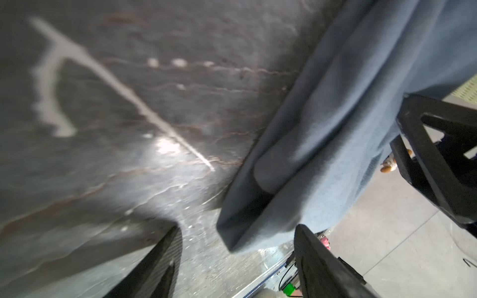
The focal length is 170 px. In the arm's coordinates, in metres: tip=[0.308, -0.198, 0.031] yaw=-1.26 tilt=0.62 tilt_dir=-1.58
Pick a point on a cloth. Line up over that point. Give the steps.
Cloth: at (275, 195)
Going straight down, the gripper lands at: (222, 214)
Gap right in the picture ~ 0.030 m
Gap up in the picture ~ 0.011 m
Picture right, in the arm's axes = (cos(yaw), sin(yaw)) = (cos(-1.26), sin(-1.26)) = (0.306, -0.952)
Picture up, in the arm's axes = (-sin(yaw), cos(yaw)) = (0.952, 0.306)
Move = gap right * picture right + gap up * picture up = 0.030 * (0.306, -0.952) + 0.011 * (0.952, 0.306) = (0.020, -0.025) m
Target = tip + move = (0.308, -0.198) + (0.020, -0.025) = (0.328, -0.223) m
Length of the move = sqrt(0.020**2 + (-0.025)**2) = 0.032 m
Lined up already (within 0.02 m)? 0.032 >= 0.02, so no
